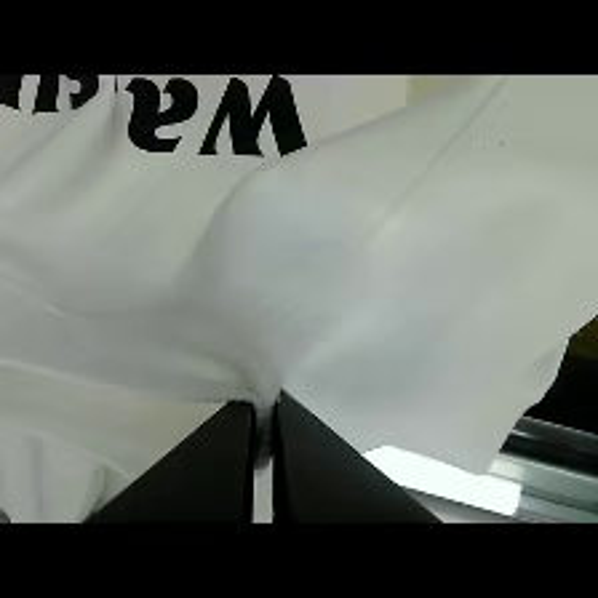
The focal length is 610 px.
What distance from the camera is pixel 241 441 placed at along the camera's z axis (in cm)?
15.7

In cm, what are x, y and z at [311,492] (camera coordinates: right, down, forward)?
(1.2, 3.8, 14.3)

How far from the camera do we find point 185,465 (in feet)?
0.455

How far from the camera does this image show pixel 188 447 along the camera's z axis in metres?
0.150

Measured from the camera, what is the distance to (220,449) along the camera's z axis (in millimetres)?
149

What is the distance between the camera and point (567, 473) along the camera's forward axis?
1.154 ft

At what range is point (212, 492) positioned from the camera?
0.129 metres

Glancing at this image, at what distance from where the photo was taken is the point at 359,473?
0.146 metres

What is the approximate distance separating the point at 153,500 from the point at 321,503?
0.038 m

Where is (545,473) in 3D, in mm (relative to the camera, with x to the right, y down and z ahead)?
(166, 84, 356)

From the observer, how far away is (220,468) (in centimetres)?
14.0

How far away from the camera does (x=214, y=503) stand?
12.6 centimetres

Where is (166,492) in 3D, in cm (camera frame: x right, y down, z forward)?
(-1.9, 3.4, 12.7)
